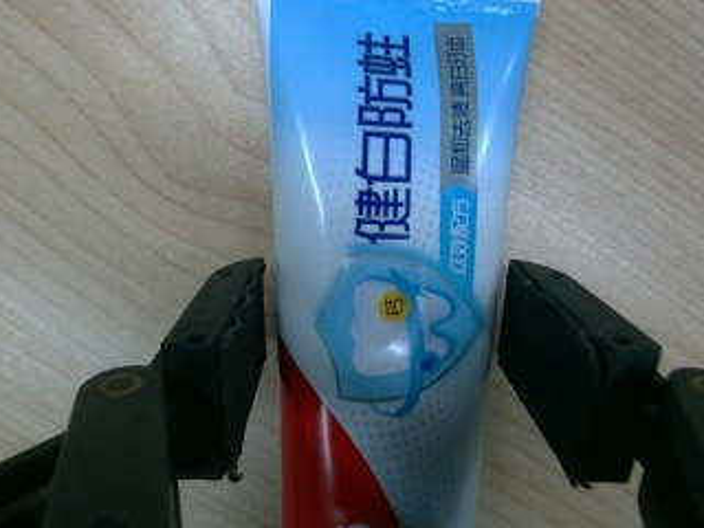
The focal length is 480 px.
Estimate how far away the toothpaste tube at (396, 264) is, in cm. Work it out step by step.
Physical size ≈ 3.9 cm
Edges: (276, 264), (504, 264)
Size in pixels = 504 - 276 = 228 px
Distance = focal length × physical size / size in pixels = 480 × 3.9 / 228 = 8.2 cm
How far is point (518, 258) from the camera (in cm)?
11.1
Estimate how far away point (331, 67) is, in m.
0.091
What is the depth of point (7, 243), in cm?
11.2
